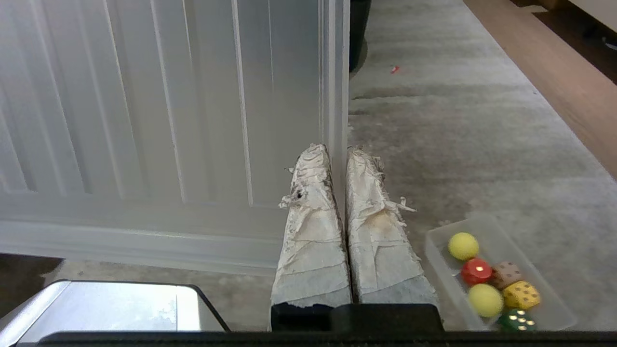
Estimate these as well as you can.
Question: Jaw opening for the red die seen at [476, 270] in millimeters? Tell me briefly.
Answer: Roughly 64 millimetres.

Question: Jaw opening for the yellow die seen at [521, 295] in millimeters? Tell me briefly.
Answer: Roughly 69 millimetres.

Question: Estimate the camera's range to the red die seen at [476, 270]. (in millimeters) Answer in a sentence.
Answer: The depth is 682 millimetres.

